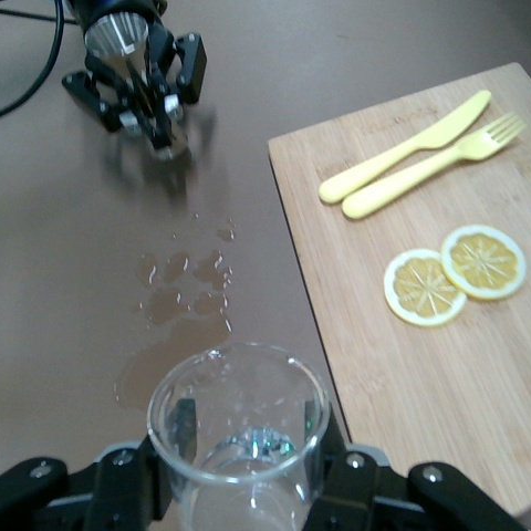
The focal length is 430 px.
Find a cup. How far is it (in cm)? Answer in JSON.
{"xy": [239, 427], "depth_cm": 19.1}
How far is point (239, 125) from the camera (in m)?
0.435
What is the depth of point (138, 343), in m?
0.353
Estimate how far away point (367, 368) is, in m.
0.292
